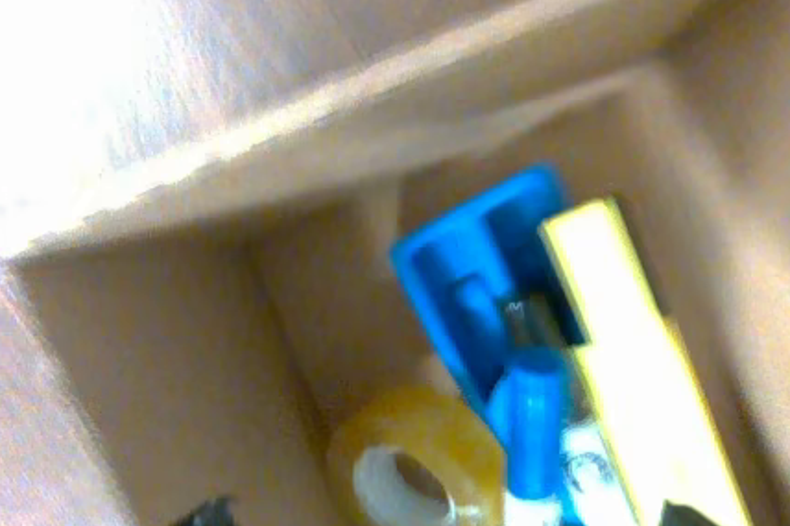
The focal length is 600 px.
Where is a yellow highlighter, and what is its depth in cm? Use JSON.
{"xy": [643, 386], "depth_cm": 15.5}
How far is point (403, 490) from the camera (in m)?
0.191
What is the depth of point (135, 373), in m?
0.121
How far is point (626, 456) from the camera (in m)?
0.158
